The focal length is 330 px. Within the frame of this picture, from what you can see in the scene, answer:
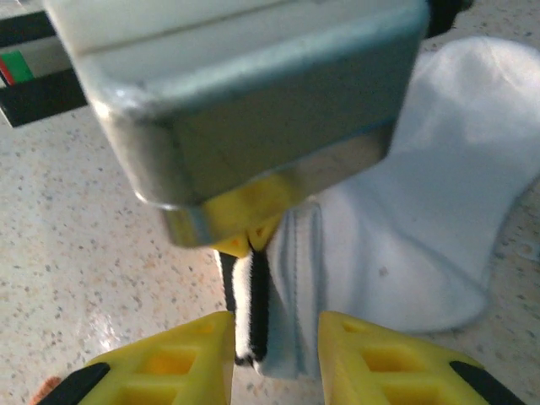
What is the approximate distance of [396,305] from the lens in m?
0.146

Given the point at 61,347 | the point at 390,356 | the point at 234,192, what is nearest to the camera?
the point at 234,192

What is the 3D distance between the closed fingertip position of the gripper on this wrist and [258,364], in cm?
3.6

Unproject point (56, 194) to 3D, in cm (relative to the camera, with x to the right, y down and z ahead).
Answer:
(-13.3, -0.7, 20.4)

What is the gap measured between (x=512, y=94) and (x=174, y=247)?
8.25 inches

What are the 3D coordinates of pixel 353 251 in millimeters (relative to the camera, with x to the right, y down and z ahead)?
(40, 22, 160)

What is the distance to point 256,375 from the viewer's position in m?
0.141

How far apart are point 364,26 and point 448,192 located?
0.155 meters

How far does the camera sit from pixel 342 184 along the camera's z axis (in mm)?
177

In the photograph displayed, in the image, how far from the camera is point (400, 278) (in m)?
0.151

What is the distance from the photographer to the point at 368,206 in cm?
17.0

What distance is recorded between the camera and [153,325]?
15.7cm

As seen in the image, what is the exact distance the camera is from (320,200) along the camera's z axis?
6.77 inches

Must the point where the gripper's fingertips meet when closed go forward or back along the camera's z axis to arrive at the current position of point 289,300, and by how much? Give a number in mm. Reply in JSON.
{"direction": "forward", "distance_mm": 47}

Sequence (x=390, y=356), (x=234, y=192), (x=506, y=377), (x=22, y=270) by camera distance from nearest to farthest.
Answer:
(x=234, y=192) < (x=390, y=356) < (x=506, y=377) < (x=22, y=270)

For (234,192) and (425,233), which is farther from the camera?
(425,233)

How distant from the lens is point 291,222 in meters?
0.152

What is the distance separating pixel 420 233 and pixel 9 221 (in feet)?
0.771

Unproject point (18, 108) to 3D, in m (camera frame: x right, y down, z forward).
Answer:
(-0.058, -0.023, 0.076)

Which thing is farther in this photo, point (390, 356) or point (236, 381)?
point (236, 381)

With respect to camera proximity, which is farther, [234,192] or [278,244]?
[278,244]

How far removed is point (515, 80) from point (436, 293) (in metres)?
0.137

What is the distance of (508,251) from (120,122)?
0.567 ft

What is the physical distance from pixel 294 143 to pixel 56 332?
177mm

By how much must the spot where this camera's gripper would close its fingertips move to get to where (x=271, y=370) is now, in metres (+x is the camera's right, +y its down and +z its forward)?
(-0.001, 0.030, 0.035)

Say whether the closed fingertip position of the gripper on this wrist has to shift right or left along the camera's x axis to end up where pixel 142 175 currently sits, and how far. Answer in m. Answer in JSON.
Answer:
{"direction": "left", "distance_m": 0.016}

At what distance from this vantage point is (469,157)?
0.175 meters
